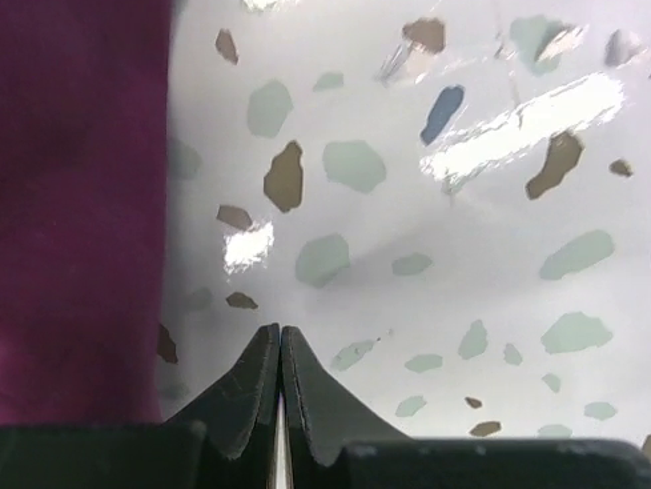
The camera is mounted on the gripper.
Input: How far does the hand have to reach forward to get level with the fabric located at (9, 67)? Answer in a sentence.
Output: The forward offset of the fabric located at (9, 67) from the gripper's fingertips along the approach axis is 0.020m.
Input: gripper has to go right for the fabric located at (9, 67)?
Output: no
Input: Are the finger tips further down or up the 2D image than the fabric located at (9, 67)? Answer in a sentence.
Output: The finger tips are further down in the 2D image.
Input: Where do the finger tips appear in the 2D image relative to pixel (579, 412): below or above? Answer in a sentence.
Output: The finger tips appear above pixel (579, 412) in the 2D image.
